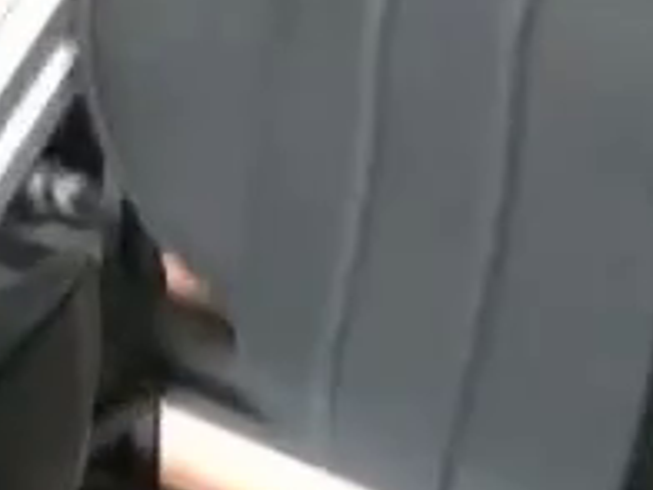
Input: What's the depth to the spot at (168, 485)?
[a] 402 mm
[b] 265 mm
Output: b
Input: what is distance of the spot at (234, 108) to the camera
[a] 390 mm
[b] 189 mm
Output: b
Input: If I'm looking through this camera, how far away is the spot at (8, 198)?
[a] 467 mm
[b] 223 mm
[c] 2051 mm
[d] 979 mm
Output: b
